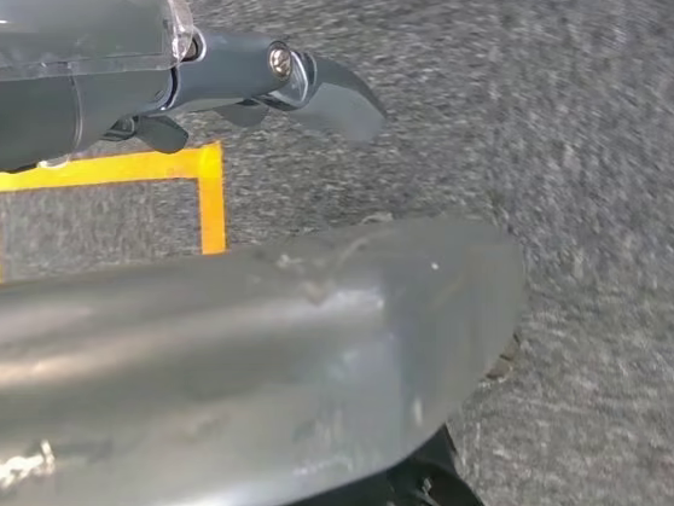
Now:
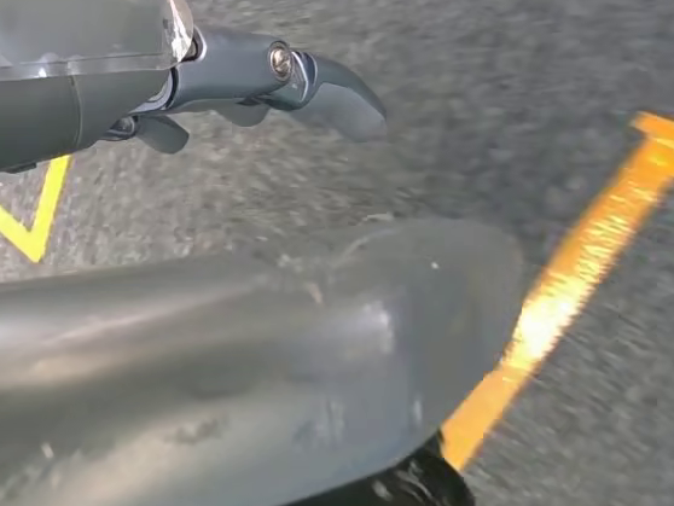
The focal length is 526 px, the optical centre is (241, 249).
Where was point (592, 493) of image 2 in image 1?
[604, 496]
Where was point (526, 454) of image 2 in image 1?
[536, 456]
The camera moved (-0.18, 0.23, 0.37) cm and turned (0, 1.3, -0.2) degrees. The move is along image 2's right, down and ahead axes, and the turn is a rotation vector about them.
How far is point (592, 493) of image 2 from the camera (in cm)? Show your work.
In image 1: (604, 496)
Lens distortion: small
Without the rotation = (604, 496) rotated by (0, -1.3, 0.2) degrees = (586, 493)
Disparity in x = 586 − 592 = -6 px, too small to triangulate
Estimated depth ≈ 32.4 cm
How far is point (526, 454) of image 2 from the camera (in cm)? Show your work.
In image 1: (536, 456)
Lens distortion: small
Without the rotation = (536, 456) rotated by (0, -1.3, 0.2) degrees = (520, 454)
Disparity in x = 520 − 526 = -6 px, too small to triangulate
Estimated depth ≈ 34.2 cm
